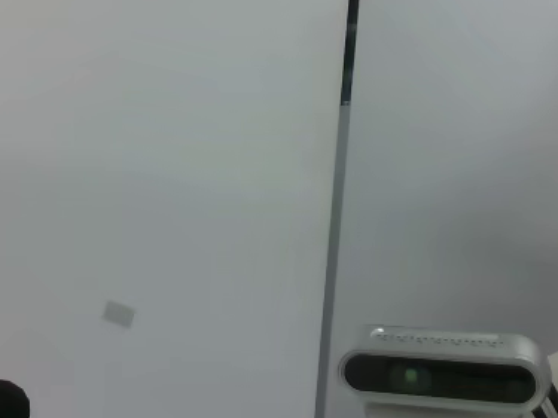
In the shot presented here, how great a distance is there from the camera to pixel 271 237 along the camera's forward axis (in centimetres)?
90.2

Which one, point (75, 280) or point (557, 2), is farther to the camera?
point (557, 2)

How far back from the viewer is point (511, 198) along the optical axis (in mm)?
1444

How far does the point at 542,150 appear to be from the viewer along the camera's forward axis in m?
1.456

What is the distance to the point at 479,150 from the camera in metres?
1.453

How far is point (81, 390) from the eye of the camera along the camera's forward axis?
879 mm

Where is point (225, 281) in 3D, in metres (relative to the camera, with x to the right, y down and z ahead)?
(-0.053, 0.072, 0.896)

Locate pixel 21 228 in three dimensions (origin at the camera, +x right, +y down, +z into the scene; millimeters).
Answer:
(-256, 19, 889)

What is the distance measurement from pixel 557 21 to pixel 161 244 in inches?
34.52

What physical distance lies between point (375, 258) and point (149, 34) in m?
0.638

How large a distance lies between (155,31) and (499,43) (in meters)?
0.738

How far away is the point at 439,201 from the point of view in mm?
1441

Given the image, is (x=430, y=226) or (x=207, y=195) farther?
(x=430, y=226)

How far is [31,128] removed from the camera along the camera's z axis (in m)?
0.900

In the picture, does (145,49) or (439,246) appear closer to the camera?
(145,49)

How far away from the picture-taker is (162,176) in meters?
0.903

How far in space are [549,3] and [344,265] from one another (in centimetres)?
53.2

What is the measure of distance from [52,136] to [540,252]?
2.739 ft

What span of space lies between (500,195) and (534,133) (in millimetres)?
114

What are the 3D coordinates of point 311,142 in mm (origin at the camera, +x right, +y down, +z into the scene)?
(33, -67, 914)

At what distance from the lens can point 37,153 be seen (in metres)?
0.897
